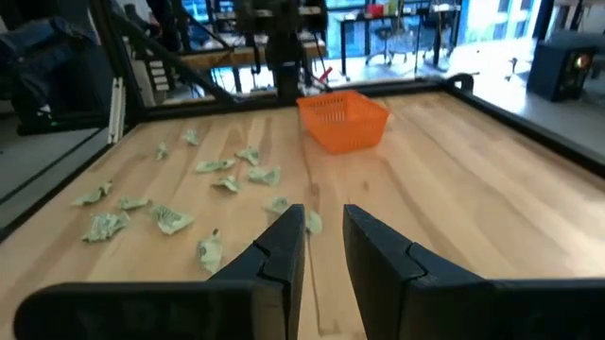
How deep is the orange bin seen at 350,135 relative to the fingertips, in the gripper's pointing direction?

0.364 meters

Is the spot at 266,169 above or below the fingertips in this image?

above

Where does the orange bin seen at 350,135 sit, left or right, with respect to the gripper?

right

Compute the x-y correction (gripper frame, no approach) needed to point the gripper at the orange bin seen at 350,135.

right 0.064 meters and down 0.062 meters

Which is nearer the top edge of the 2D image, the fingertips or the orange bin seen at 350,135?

the orange bin seen at 350,135

